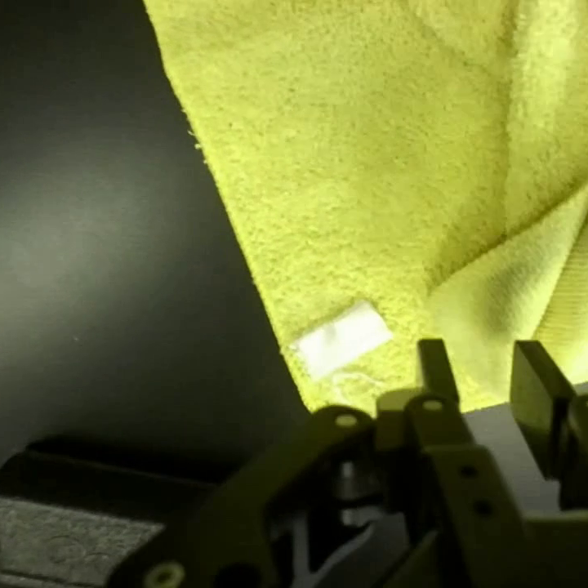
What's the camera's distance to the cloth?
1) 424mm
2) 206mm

2)

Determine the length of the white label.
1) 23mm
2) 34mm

2)

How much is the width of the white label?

18mm

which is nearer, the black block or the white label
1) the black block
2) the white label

2)

